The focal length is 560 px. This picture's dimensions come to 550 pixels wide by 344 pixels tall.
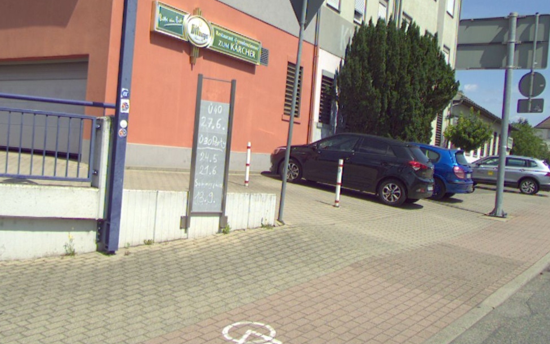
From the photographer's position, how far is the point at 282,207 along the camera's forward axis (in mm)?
9743

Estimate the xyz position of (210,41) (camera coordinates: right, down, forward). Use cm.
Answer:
(-152, -292, 1292)

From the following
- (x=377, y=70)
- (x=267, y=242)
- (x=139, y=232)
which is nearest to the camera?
(x=139, y=232)

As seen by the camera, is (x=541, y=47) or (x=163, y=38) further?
(x=541, y=47)

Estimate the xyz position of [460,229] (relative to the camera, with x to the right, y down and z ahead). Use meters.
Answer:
(3.39, 1.03, 11.16)

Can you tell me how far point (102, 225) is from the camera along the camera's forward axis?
6.33 m

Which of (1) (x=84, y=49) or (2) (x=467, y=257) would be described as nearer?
(2) (x=467, y=257)

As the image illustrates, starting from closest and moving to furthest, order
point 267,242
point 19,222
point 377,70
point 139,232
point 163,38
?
point 19,222
point 139,232
point 267,242
point 163,38
point 377,70

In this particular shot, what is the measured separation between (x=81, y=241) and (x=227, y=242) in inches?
71.1

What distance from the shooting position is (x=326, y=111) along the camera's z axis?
19157 millimetres

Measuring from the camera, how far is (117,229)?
20.4ft

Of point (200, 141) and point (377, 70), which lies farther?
point (377, 70)

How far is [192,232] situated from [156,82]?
5279mm

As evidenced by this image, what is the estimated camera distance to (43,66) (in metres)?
11.8

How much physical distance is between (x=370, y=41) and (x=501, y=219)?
7.55 m

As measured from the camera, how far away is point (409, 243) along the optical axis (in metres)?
8.77

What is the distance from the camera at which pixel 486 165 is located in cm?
2819

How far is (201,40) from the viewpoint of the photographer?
495 inches

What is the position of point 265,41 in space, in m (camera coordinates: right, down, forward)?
(-0.28, -3.43, 15.39)

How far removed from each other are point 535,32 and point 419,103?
167 inches

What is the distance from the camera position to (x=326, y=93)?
19.0 meters

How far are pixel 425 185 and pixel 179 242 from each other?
25.3 feet

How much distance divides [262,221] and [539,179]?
22.6 metres
